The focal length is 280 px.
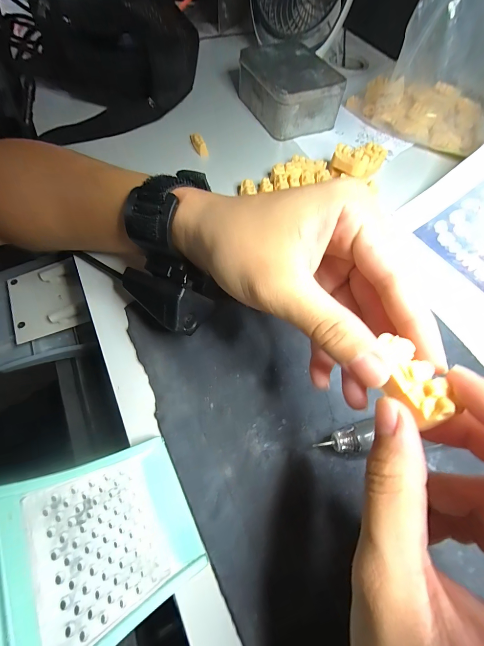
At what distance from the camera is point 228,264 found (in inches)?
5.30

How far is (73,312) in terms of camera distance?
0.295 metres

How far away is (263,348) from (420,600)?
0.157m

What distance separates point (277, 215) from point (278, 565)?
0.190m

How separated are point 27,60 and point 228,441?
52.7 cm

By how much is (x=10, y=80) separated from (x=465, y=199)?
2.575 ft

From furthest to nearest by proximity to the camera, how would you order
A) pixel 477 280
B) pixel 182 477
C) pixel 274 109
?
pixel 274 109
pixel 477 280
pixel 182 477

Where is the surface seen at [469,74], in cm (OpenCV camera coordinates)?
(24.4, -26.7, 30.5)

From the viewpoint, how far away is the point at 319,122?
0.359 m

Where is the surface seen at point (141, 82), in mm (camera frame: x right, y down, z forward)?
(-116, -275, 326)

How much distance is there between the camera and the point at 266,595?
0.154 metres

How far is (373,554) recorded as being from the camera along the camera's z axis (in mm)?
94

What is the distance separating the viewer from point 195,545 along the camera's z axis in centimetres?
16.2

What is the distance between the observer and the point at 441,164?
0.352 meters

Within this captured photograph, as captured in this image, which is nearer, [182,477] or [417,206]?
[182,477]

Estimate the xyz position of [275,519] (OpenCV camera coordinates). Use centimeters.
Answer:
(2.0, 11.9, 17.2)

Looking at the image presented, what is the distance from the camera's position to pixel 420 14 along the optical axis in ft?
0.916

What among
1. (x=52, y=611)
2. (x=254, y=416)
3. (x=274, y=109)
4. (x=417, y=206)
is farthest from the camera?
(x=274, y=109)

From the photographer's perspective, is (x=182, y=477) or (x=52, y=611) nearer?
(x=52, y=611)

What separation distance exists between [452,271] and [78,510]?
34.3cm

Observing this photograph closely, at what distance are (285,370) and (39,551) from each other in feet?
0.538

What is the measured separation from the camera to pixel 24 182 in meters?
0.202

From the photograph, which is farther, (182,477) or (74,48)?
(74,48)
